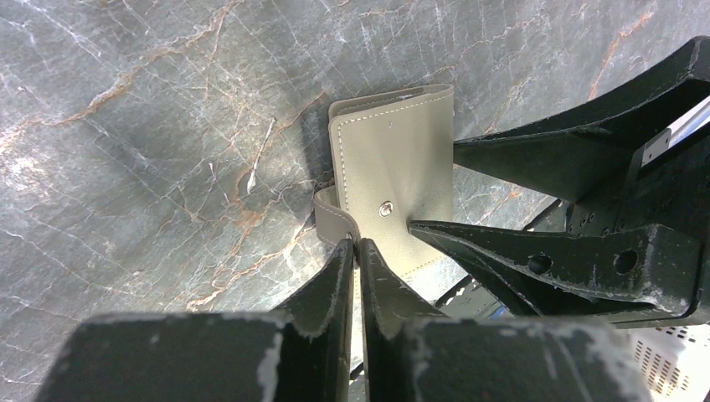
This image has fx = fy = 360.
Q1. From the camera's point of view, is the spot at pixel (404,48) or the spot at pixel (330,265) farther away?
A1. the spot at pixel (404,48)

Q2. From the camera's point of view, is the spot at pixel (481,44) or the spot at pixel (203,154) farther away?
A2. the spot at pixel (481,44)

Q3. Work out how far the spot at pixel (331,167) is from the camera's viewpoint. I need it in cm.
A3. around 18.0cm

